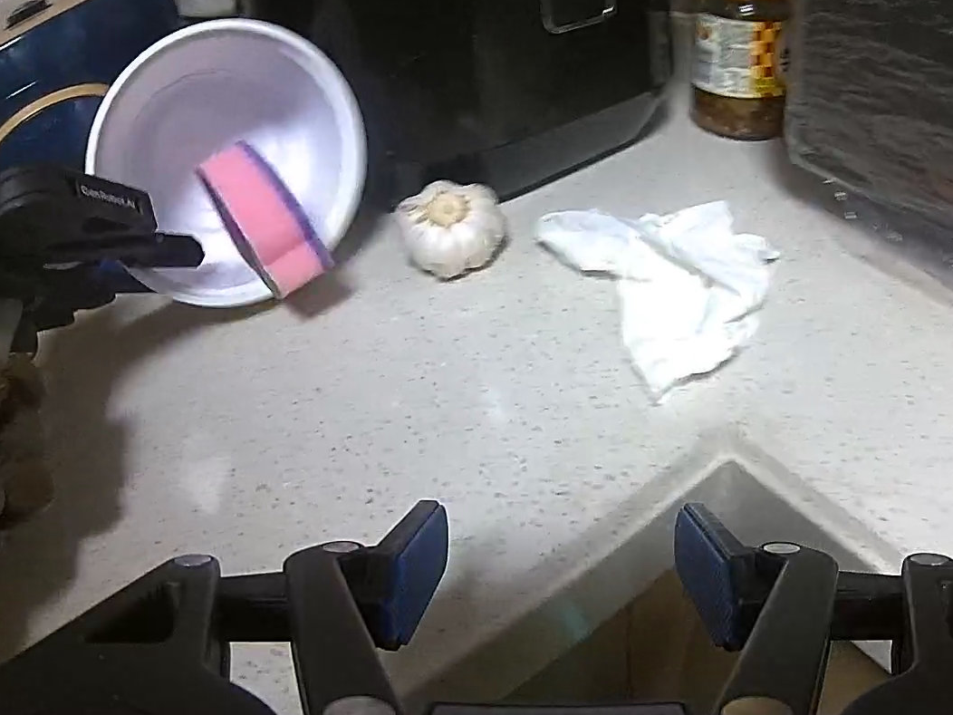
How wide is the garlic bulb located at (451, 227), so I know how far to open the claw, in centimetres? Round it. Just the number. 5
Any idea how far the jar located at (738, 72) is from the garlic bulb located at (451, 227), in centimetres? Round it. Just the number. 22
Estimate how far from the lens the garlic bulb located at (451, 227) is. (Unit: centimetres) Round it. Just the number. 33
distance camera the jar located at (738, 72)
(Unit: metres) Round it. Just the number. 0.40
